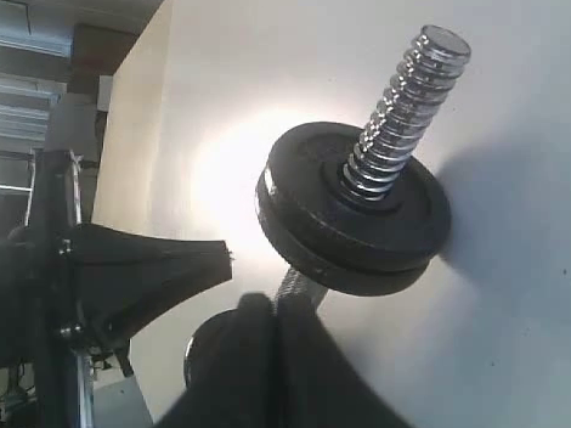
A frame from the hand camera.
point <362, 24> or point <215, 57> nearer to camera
point <362, 24>

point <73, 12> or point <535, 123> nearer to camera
point <535, 123>

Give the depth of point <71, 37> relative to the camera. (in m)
2.67

